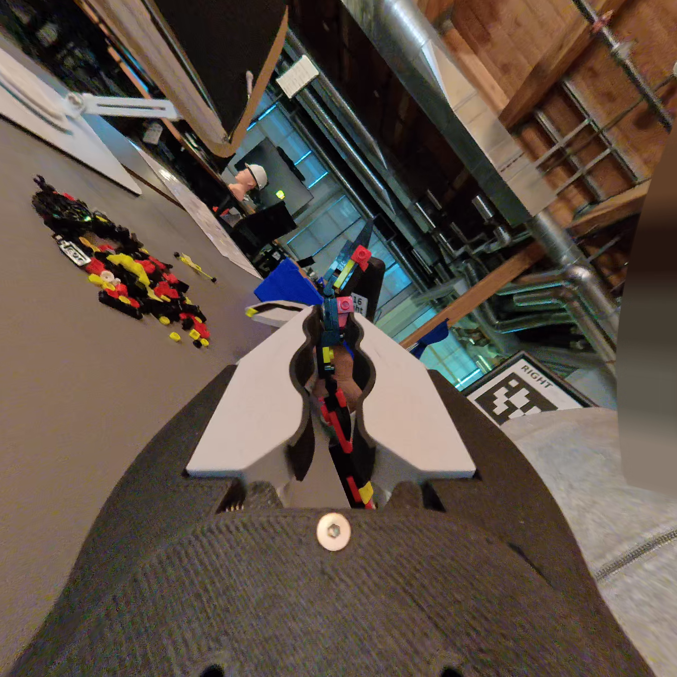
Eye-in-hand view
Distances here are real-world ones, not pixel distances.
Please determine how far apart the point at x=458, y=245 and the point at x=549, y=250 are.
approx. 2.11 meters
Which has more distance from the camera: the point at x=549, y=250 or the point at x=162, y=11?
the point at x=549, y=250
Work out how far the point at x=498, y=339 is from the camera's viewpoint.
approx. 4.33 meters
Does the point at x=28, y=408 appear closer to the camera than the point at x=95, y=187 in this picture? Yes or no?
yes
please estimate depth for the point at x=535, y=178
approx. 2.43 meters
